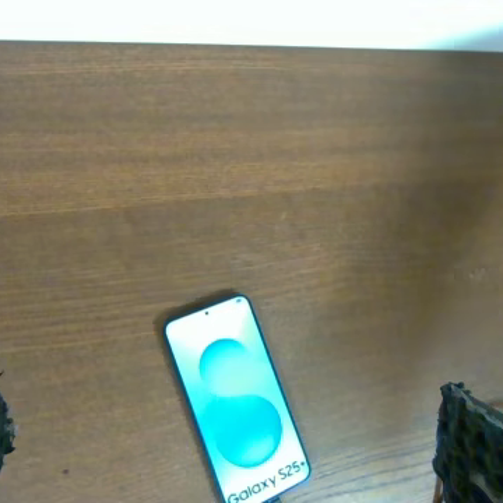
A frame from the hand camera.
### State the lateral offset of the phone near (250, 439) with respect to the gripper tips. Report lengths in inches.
Centering the tool tip on the phone near (250, 439) calls for a sideways translation of 0.6 inches to the right.

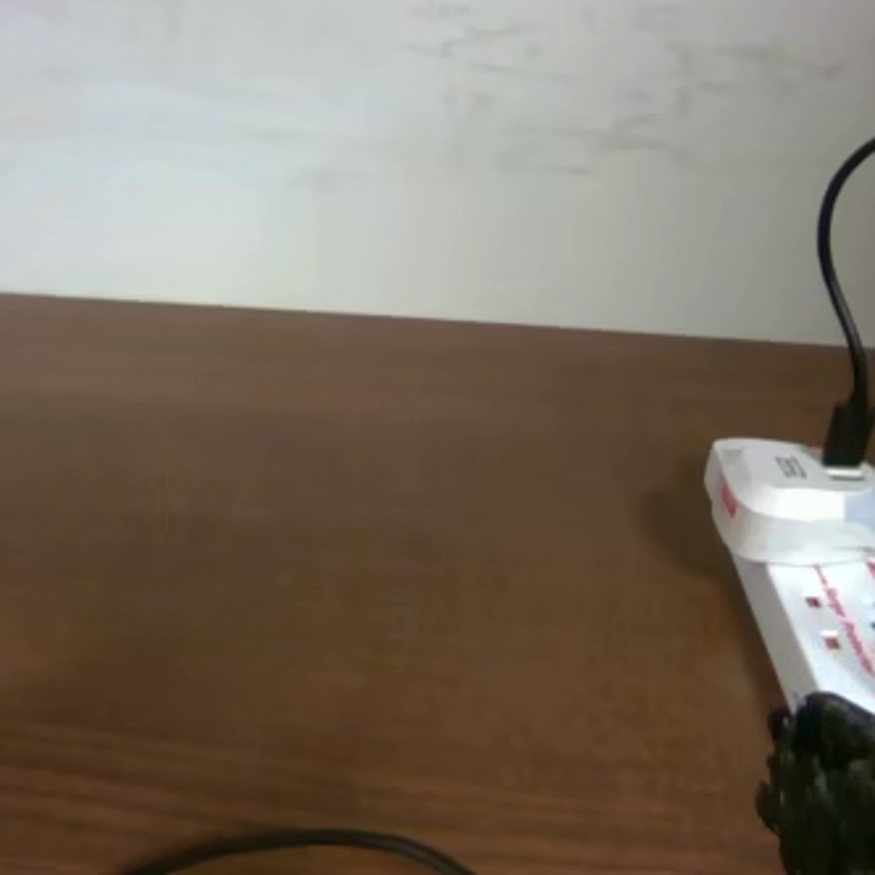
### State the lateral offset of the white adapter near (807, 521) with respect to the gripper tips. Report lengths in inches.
Centering the tool tip on the white adapter near (807, 521) calls for a sideways translation of 6.6 inches to the right.

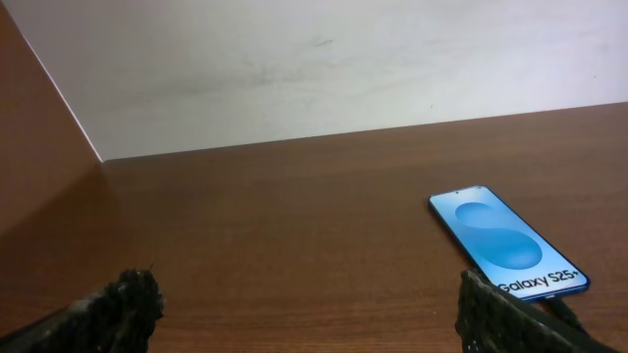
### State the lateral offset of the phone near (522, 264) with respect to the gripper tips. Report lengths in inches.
Centering the tool tip on the phone near (522, 264) calls for a sideways translation of 7.4 inches to the right.

